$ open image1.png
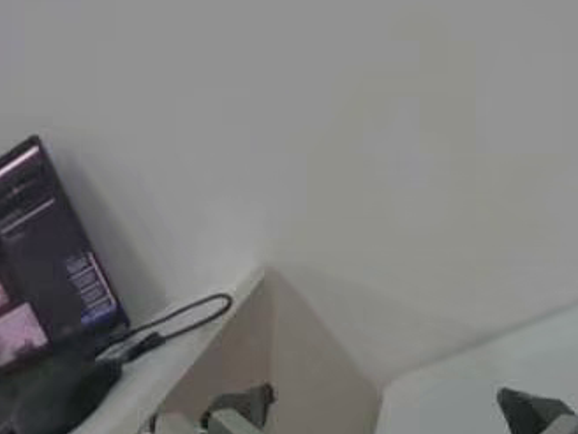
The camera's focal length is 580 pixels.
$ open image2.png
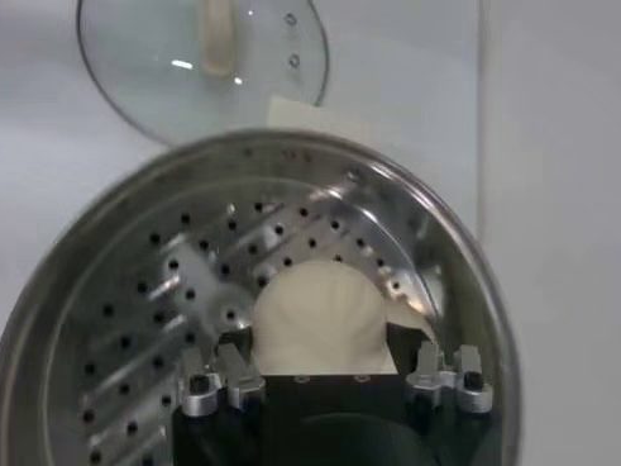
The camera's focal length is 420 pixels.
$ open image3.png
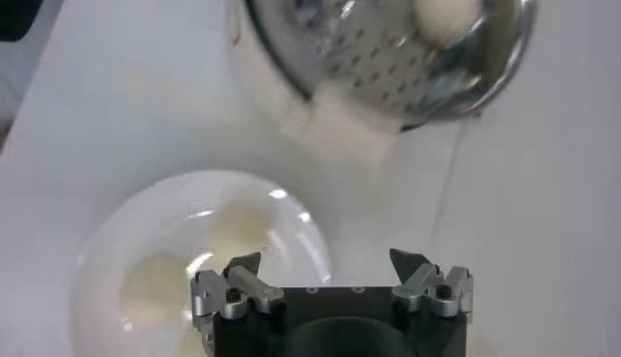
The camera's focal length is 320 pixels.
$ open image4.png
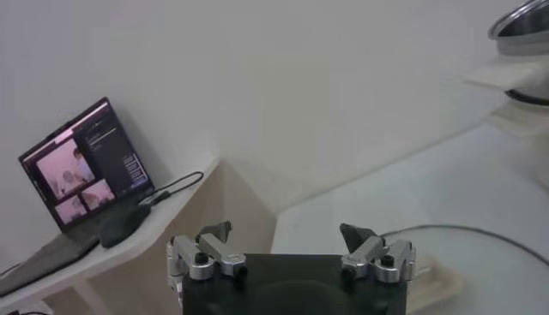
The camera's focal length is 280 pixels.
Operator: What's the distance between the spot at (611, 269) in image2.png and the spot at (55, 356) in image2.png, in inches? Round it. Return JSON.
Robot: {"estimate_in": 25}
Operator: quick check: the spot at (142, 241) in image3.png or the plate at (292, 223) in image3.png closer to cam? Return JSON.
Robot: {"estimate": "spot at (142, 241) in image3.png"}
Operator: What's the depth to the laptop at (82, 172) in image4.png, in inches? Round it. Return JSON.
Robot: {"estimate_in": 29}
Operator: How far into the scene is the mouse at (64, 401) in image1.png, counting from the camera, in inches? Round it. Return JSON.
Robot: {"estimate_in": 18}
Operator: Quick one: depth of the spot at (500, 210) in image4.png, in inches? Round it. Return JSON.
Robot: {"estimate_in": 15}
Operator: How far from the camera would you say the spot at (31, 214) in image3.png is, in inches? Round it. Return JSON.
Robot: {"estimate_in": 14}
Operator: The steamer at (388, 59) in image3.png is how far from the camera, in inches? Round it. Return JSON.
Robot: {"estimate_in": 13}
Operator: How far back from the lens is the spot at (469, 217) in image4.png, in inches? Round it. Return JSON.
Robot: {"estimate_in": 16}
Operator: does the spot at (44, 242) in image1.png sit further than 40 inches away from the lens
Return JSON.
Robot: {"estimate": false}
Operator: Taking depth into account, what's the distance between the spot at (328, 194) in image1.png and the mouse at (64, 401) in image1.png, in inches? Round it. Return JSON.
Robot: {"estimate_in": 14}
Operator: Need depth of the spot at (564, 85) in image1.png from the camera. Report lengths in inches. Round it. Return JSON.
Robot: {"estimate_in": 22}
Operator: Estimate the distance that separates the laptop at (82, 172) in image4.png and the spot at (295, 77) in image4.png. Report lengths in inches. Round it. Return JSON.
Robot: {"estimate_in": 24}
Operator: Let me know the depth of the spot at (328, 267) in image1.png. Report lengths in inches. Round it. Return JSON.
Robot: {"estimate_in": 27}
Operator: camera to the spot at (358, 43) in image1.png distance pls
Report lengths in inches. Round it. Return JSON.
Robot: {"estimate_in": 25}
